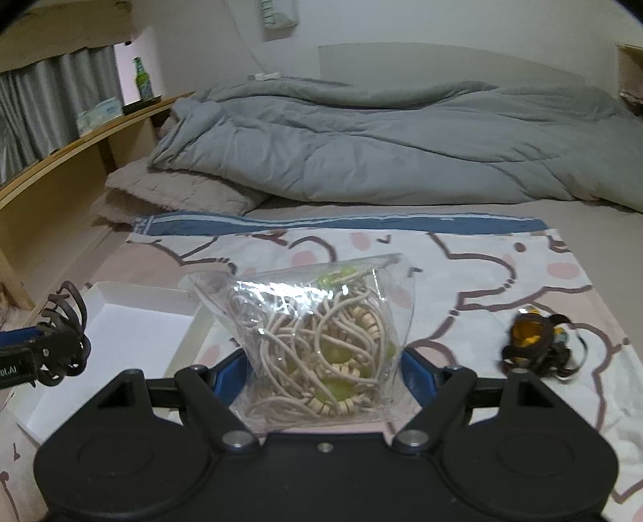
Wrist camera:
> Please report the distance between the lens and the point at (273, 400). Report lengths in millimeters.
119 millimeters
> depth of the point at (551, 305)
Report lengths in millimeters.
369 millimeters
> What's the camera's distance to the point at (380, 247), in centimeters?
50.6 centimeters
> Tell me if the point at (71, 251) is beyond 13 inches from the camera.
yes
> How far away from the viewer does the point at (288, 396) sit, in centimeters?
11.8 centimeters
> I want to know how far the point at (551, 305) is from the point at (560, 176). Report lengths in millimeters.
452 millimeters
